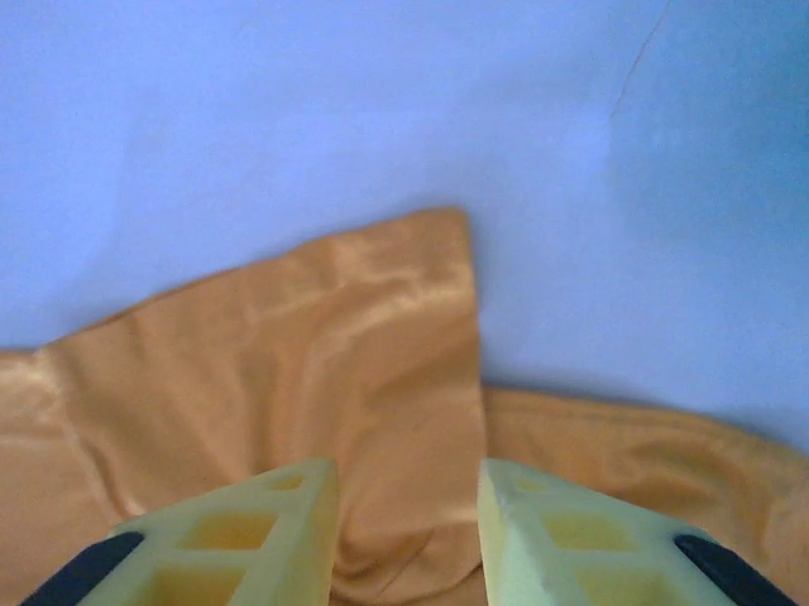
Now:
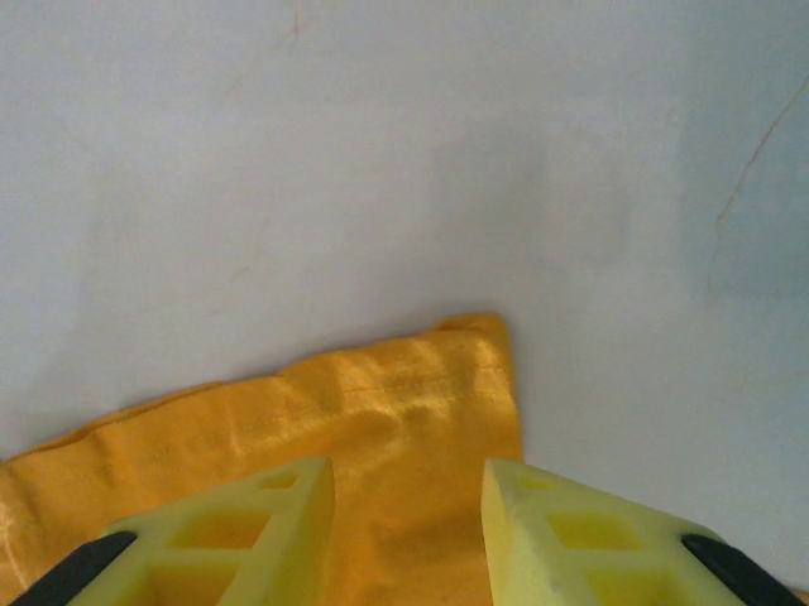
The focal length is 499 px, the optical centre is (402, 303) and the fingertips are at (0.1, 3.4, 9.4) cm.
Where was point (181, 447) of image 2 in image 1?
[205, 321]
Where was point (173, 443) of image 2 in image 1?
[198, 318]
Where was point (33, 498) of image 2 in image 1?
[79, 369]
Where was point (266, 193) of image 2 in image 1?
[273, 106]
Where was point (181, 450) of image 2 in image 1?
[205, 323]
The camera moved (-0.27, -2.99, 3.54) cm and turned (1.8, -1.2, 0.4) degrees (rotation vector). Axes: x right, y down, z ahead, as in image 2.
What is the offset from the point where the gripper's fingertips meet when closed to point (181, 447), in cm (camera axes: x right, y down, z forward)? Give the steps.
In image 1: (205, 321)
Lens distortion: small
Without the rotation = (205, 321) rotated by (-1.8, 1.2, -0.4) degrees = (217, 338)
Shift in y = 338 - 447 = -109 px
Pixels from centre = 338 - 303 = 35 px
Depth = (focal length · move down - pixels from centre · move ahead) / shift = (499 · (-2.99) - 35 · 3.54) / (-109) = (-1492.01 - 123.9) / (-109) = -1615.91 / (-109) = 14.8 cm
Right of the camera = (x - centre x) · depth / focal length = (181 - 402) · 14.8 / 499 = -6.6 cm
Down from the camera = (y - centre y) · depth / focal length = (447 - 303) · 14.8 / 499 = 4.3 cm
Offset = (right, down, depth) - fingertips = (-6.6, 4.3, 14.8) - (0.1, 3.4, 9.4) = (-6.7, 0.9, 5.4) cm
Between the fingers? no
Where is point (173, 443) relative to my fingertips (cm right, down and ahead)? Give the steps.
In image 1: (198, 318)
Lens distortion: small
Without the rotation = (198, 318) rotated by (-1.8, 1.2, -0.4) degrees = (210, 335)
Shift in y = 335 - 443 = -108 px
Pixels from centre = 335 - 303 = 32 px
Depth = (focal length · move down - pixels from centre · move ahead) / shift = (499 · (-2.99) - 32 · 3.54) / (-108) = (-1492.01 - 113.28) / (-108) = -1605.29 / (-108) = 14.9 cm
Right of the camera = (x - centre x) · depth / focal length = (173 - 402) · 14.9 / 499 = -6.8 cm
Down from the camera = (y - centre y) · depth / focal length = (443 - 303) · 14.9 / 499 = 4.2 cm
Offset = (right, down, depth) - fingertips = (-6.8, 4.2, 14.9) - (0.1, 3.4, 9.4) = (-6.9, 0.8, 5.5) cm
Between the fingers? no
